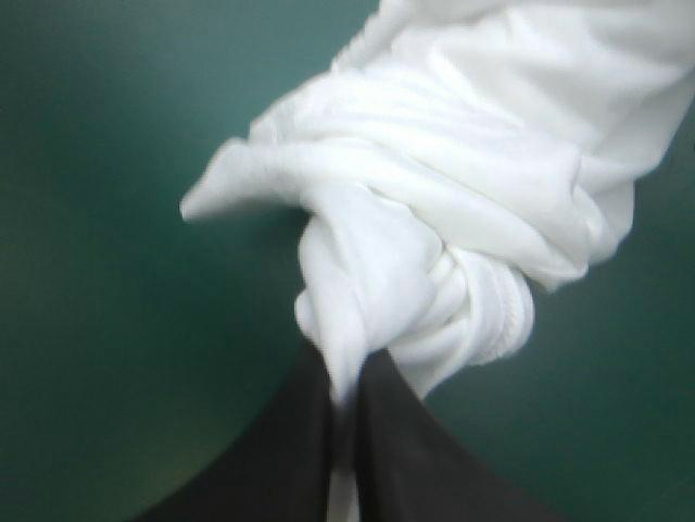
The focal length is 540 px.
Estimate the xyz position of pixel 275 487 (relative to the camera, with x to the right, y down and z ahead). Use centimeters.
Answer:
(-0.8, 3.0, 6.5)

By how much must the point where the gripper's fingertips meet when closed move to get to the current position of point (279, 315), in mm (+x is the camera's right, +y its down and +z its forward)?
(-39, 16, 193)

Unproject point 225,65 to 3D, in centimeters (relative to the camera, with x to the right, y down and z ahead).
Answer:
(-7.0, -10.1, 32.3)

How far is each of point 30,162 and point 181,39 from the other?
0.384 ft

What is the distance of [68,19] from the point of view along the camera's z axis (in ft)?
1.077

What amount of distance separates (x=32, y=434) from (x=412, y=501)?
1.085 feet

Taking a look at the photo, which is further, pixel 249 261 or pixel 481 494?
pixel 249 261

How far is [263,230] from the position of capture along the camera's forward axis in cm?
31.5

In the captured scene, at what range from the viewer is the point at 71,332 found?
0.320 metres

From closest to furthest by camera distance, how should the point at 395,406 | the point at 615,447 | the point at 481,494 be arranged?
the point at 481,494
the point at 395,406
the point at 615,447

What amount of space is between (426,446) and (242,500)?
0.027 metres

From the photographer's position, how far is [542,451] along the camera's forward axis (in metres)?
0.300

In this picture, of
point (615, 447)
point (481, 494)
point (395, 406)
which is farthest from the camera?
point (615, 447)

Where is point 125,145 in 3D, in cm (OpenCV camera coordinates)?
(-13.0, -5.3, 32.4)

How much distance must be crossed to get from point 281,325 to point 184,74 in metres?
0.161

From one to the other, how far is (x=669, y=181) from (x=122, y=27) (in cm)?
32.9

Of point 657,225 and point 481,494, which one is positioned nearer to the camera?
point 481,494

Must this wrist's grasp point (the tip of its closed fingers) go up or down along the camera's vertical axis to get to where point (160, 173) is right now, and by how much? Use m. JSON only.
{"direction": "up", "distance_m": 0.068}

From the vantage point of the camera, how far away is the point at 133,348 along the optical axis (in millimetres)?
317

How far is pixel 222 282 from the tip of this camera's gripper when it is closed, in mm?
209

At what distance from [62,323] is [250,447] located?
0.290 meters

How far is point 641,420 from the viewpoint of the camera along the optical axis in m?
0.297

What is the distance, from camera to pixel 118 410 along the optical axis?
316mm

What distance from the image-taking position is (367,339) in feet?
0.362

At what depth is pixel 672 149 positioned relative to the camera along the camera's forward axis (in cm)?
30.4

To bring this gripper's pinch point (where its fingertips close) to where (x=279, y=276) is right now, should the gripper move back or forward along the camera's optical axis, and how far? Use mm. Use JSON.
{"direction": "forward", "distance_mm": 194}

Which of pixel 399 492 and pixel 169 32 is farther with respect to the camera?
pixel 169 32
